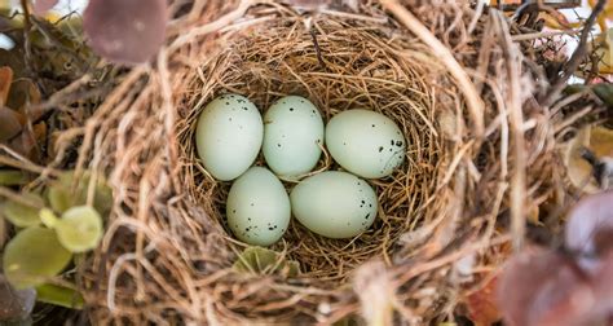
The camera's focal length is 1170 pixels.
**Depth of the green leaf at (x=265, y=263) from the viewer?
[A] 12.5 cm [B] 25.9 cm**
B

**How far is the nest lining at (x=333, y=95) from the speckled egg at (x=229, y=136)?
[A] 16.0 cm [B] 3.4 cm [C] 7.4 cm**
B

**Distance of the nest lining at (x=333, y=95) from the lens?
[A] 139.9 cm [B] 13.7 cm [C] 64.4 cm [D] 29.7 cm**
D

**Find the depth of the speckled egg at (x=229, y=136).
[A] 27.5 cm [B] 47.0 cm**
A

